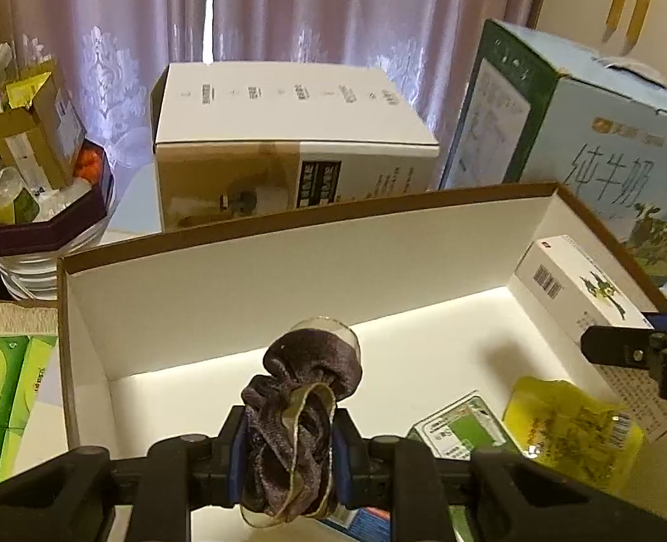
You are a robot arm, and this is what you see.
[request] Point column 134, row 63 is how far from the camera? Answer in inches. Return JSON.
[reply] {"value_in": 46.1}
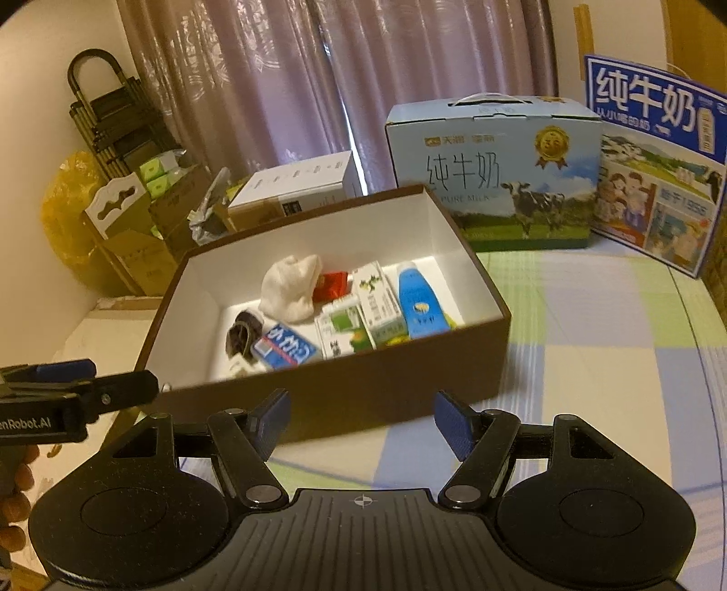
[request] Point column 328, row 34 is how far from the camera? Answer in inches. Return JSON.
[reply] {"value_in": 37.9}
